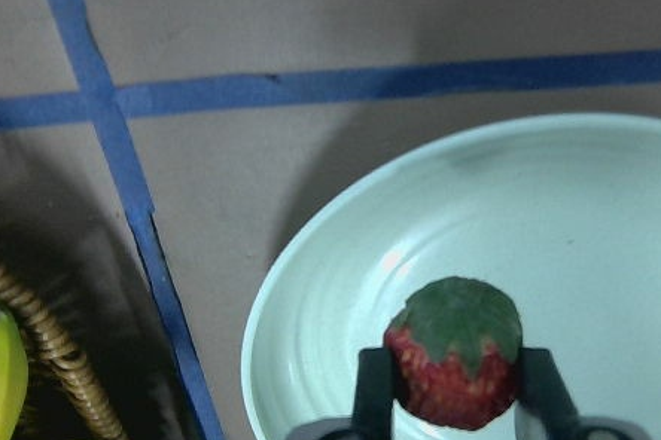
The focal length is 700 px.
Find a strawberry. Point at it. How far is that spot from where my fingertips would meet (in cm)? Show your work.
Where the fingertips would meet: pixel (458, 387), depth ≈ 15.9 cm
Strawberry: pixel (453, 339), depth ≈ 14.4 cm
Forward = object depth − fingertip depth = 14.4 − 15.9 = -1.5 cm
Right of the fingertips ≈ -0.2 cm
Down from the fingertips ≈ -1.3 cm
Total distance = √(forward² + right² + down²) = √((-1.5)² + (-0.2)² + (-1.3)²) = 2.0 cm
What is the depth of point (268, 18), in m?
0.184
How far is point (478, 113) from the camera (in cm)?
19.6
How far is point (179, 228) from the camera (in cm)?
21.9
